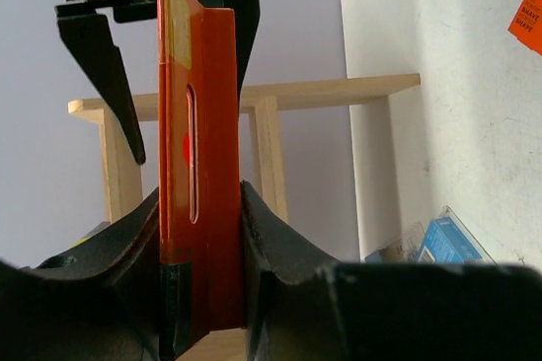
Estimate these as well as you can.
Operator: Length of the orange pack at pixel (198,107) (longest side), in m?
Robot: 0.100 m
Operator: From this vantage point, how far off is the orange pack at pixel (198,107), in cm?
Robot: 11.8 cm
